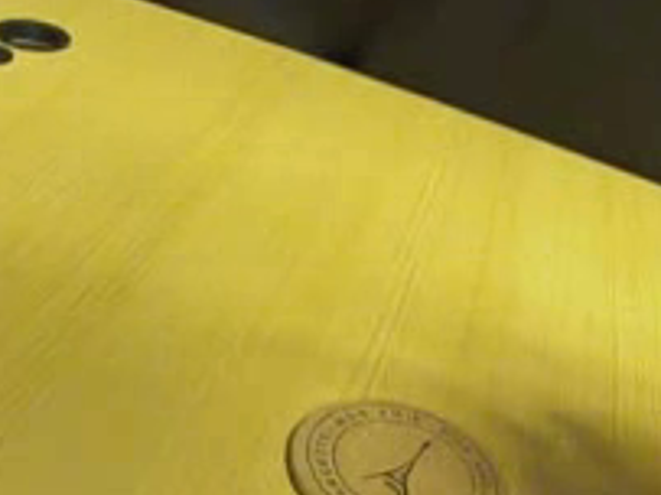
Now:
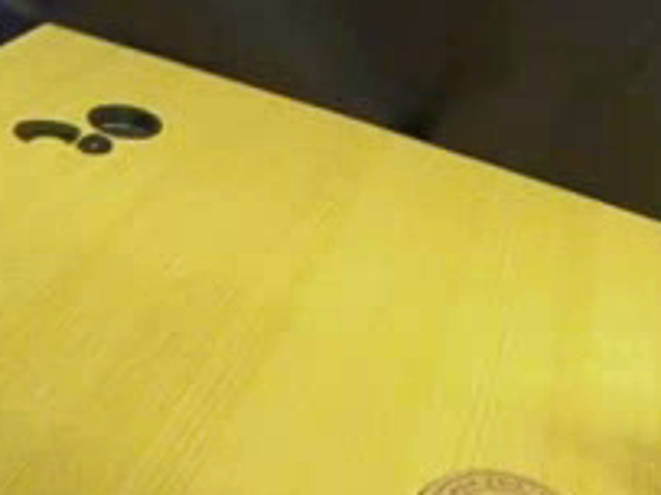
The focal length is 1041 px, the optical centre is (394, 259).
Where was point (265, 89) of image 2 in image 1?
[185, 12]
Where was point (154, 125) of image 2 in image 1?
[61, 40]
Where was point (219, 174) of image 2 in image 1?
[123, 89]
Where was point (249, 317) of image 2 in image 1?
[134, 233]
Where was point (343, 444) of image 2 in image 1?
[222, 368]
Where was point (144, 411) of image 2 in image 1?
[3, 324]
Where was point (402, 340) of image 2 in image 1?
[302, 264]
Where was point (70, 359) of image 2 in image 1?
out of view
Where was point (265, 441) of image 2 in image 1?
[134, 361]
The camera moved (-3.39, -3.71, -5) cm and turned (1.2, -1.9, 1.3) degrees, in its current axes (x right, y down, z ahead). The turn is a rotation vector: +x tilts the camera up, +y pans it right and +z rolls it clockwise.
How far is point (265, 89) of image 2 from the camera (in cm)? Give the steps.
Match in image 1: (185, 12)
Lens distortion: too large to triangulate
Estimated depth ≈ 82.8 cm
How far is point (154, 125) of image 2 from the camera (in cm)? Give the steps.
Match in image 1: (61, 40)
Lens distortion: too large to triangulate
Estimated depth ≈ 73.1 cm
